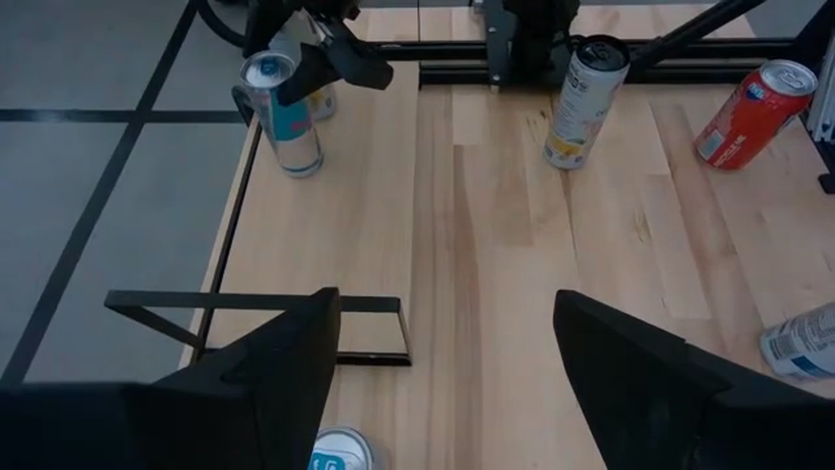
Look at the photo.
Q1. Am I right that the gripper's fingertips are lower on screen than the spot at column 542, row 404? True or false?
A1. False

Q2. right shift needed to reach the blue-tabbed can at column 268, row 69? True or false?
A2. False

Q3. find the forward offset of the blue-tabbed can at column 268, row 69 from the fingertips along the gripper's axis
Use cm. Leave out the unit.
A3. 32.7

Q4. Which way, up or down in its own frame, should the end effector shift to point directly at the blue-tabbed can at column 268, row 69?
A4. up

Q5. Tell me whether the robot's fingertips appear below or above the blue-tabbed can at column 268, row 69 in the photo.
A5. Below

